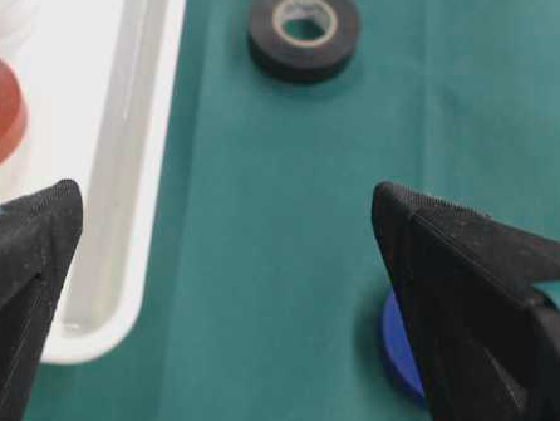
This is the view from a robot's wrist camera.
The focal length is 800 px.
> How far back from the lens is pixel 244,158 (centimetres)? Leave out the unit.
44.8
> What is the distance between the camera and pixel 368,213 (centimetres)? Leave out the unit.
44.3
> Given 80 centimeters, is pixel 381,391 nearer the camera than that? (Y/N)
Y
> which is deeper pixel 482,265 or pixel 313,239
pixel 313,239
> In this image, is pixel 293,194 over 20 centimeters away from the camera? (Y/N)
Y
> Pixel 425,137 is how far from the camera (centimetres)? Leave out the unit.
46.7
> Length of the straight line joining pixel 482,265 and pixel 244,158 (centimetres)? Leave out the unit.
33.9
